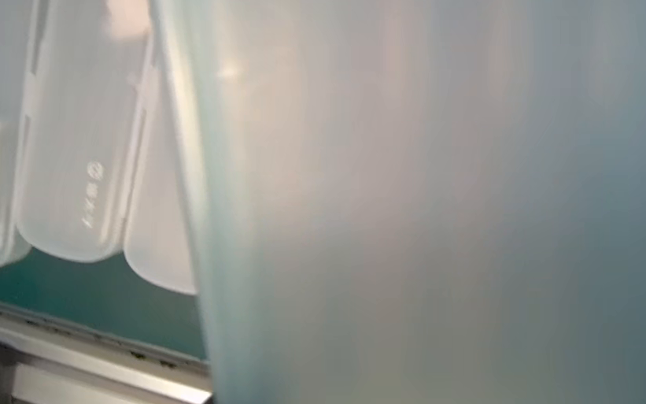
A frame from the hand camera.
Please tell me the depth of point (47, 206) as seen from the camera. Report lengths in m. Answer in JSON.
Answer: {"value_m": 0.387}
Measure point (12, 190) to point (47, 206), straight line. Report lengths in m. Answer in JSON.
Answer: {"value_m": 0.030}
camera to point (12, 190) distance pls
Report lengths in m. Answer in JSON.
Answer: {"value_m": 0.399}
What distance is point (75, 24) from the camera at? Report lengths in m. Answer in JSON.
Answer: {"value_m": 0.372}
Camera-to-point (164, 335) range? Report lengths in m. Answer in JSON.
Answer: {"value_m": 0.389}
